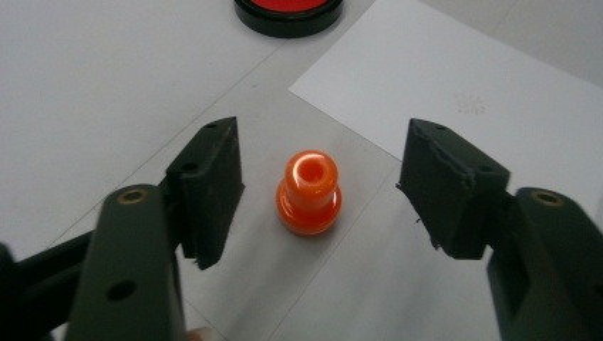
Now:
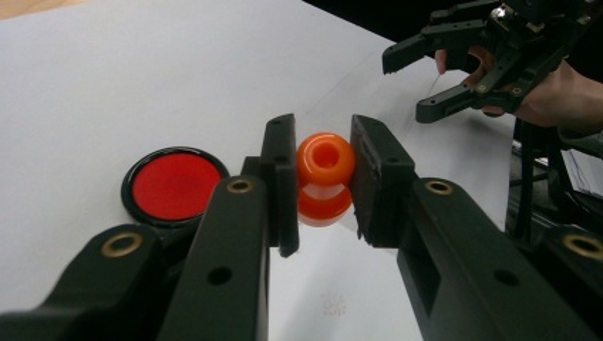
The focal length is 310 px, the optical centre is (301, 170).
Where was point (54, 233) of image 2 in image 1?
[174, 32]
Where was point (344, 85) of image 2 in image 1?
out of view
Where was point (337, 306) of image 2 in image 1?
[474, 106]
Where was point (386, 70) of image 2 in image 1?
out of view
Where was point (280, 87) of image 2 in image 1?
out of view
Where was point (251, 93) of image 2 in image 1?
out of view
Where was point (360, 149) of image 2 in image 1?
on the gripper
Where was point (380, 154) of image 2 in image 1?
on the gripper
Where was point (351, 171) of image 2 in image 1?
moved
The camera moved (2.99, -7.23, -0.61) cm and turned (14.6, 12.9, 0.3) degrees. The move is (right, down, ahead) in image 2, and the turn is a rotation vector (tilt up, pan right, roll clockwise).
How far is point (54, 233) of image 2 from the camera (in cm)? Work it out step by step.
In image 1: (174, 32)
Lens distortion: small
Without the rotation = (174, 32) rotated by (-14.6, -12.9, -0.3) degrees = (97, 109)
Parallax in y = 109 - 233 = -124 px
Pixels from centre = 109 - 170 = -61 px
Depth = (focal length * move down - pixels from centre * move ahead) / parallax = (310 * (-7.23) - (-61) * (-0.61)) / (-124) = (-2241.3 - 37.21) / (-124) = -2278.51 / (-124) = 18.4 cm
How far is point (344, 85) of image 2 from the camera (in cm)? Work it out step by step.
In image 1: out of view, so can't triangulate
Depth ≈ 35.0 cm
